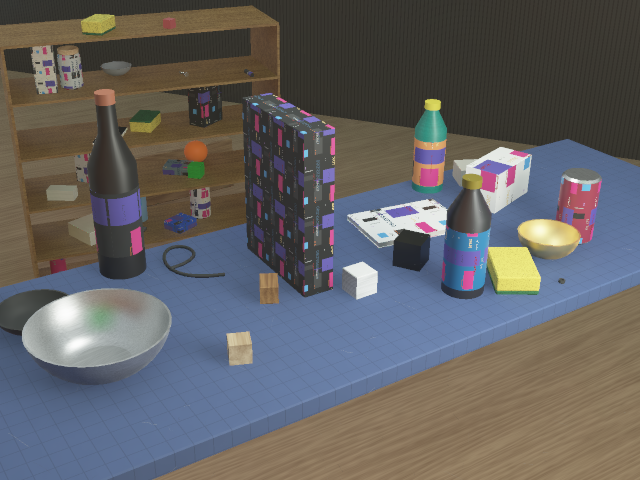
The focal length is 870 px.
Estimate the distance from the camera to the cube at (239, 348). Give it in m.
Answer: 1.2 m
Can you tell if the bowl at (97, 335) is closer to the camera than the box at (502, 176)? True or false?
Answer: true
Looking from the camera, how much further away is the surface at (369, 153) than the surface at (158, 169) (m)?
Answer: 1.1 m
